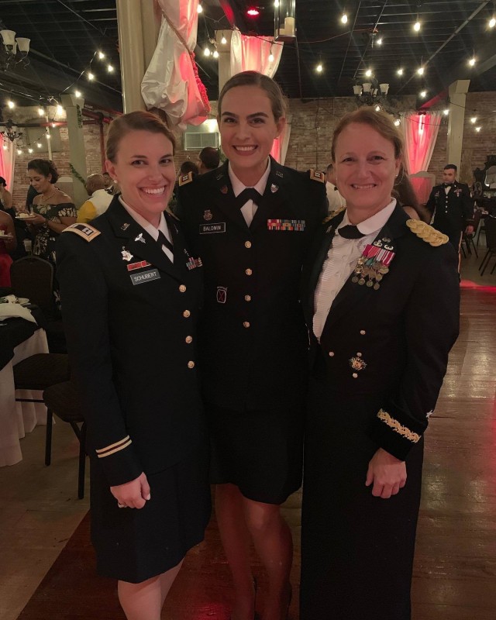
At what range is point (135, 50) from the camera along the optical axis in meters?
2.35

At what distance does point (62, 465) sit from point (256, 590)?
1.50 metres

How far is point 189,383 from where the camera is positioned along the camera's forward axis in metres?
1.41

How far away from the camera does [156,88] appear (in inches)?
92.9

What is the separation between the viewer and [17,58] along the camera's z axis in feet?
23.1

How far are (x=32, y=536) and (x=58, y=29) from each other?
27.0ft

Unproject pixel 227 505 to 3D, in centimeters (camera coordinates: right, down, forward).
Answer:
(-7, 71, 173)

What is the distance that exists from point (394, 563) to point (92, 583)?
1.25m

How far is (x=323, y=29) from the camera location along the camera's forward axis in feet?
26.5

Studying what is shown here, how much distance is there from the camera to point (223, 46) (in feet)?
17.5

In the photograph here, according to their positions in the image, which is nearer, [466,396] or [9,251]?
[466,396]

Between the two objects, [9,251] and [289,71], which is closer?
[9,251]

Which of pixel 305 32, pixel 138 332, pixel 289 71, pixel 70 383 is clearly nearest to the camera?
pixel 138 332

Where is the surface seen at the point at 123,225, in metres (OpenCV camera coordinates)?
(-0.33, -0.23, 1.28)

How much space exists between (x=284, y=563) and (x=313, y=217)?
120 cm

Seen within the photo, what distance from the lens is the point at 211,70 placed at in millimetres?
9906

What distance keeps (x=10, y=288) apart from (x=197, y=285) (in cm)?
314

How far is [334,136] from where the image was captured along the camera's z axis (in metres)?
1.40

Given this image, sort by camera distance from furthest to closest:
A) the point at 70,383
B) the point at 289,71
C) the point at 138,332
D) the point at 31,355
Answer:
the point at 289,71
the point at 31,355
the point at 70,383
the point at 138,332

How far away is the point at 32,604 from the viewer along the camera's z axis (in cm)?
186

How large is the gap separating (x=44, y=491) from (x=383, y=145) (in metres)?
2.44

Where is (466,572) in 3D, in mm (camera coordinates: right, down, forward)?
(922, 1105, 2016)

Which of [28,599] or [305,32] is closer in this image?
[28,599]
